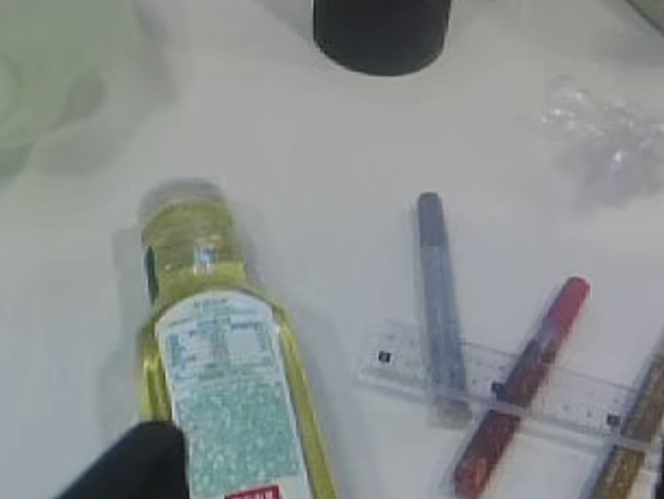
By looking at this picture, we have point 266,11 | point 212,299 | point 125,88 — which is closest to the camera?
point 212,299

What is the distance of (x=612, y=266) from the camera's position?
524mm

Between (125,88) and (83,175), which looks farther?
(125,88)

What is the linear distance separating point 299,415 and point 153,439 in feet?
0.909

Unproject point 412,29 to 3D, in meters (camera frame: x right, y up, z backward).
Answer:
(0.045, 0.123, -0.592)

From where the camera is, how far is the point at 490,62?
0.626 metres

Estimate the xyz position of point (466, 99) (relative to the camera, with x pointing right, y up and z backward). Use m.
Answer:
(0.077, 0.085, -0.601)

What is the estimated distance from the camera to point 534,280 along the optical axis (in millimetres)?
514

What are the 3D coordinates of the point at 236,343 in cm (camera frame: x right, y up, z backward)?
(-3.5, -3.5, -40.2)

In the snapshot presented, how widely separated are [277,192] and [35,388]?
0.502ft

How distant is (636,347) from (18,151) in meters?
0.314

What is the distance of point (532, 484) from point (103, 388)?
0.182 m

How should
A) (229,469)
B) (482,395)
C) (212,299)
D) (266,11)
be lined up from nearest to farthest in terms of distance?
(229,469) < (212,299) < (482,395) < (266,11)

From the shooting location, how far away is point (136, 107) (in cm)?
57.3

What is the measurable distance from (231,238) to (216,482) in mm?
126

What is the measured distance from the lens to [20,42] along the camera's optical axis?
0.595 m

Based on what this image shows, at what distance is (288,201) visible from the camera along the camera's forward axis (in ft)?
1.759

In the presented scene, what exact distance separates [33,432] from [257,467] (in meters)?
0.119

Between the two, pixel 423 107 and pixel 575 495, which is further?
pixel 423 107

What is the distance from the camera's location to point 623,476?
436 millimetres

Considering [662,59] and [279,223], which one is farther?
[662,59]

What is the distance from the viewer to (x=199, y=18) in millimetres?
630

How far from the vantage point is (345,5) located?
58.5 centimetres
